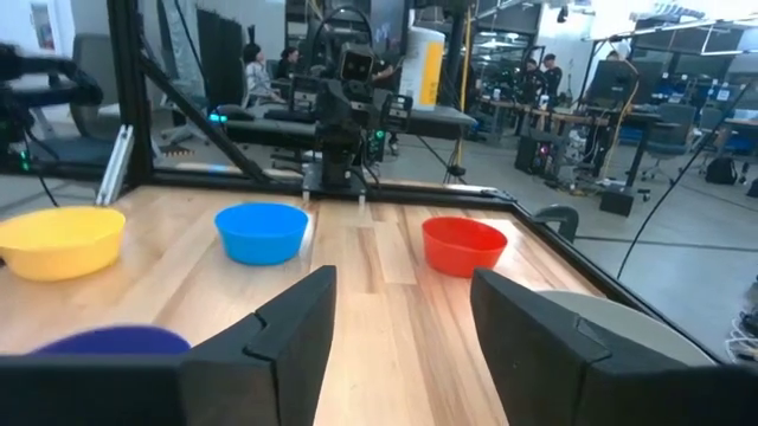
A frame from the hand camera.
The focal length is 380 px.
For a two-finger grasp, how wide is the light blue bowl seen at 262,226?
A. 10.0 cm B. 16.9 cm
-> A
Depth reading at the light blue bowl seen at 262,226?
A. 117.6 cm B. 80.7 cm C. 55.4 cm
-> C
depth of the yellow bowl seen at 69,232
A. 94.9 cm B. 66.7 cm C. 135.0 cm D. 46.9 cm
-> D
